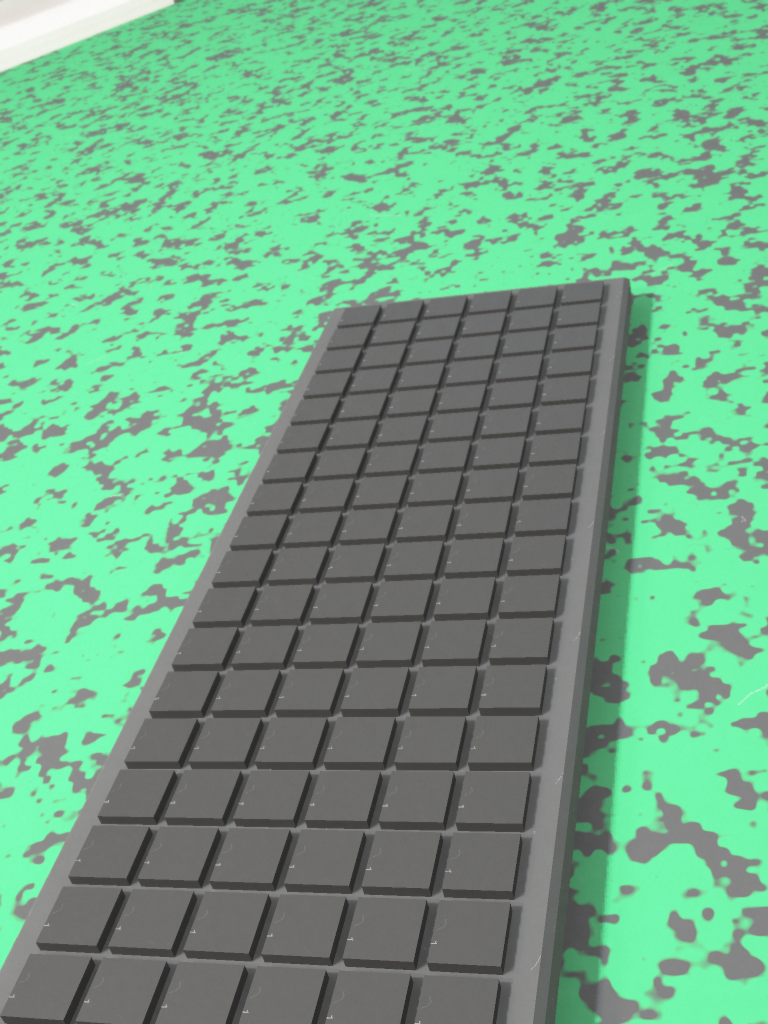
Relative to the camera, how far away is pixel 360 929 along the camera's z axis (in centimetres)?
27.8

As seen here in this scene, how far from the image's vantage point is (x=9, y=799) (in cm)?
36.2

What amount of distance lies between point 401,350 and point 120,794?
23.3 cm

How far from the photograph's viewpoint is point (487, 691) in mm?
331

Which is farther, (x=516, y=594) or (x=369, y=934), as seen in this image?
(x=516, y=594)

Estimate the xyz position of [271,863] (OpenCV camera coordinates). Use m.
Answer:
(-0.027, 0.084, 0.299)

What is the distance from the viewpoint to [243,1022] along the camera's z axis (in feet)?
0.87

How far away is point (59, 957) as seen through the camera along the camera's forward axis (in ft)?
0.95

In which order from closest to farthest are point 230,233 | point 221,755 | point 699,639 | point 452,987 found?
point 452,987, point 221,755, point 699,639, point 230,233

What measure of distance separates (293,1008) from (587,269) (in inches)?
15.07

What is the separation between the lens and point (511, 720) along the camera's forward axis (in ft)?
1.05

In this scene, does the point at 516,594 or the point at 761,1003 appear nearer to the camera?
the point at 761,1003

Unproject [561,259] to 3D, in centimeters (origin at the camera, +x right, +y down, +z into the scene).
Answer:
(8.1, -11.6, 57.8)

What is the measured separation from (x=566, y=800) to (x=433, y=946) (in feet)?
0.17

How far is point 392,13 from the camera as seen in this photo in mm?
1032

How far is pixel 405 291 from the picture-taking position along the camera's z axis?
586 millimetres

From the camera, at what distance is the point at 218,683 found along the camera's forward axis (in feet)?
1.19

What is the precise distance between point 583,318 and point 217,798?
255 millimetres

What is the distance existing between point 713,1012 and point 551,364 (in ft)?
0.85

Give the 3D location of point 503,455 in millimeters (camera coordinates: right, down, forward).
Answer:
(40, -19, 422)

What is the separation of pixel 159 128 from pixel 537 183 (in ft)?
1.17

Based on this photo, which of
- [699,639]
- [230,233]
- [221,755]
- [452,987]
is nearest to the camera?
[452,987]
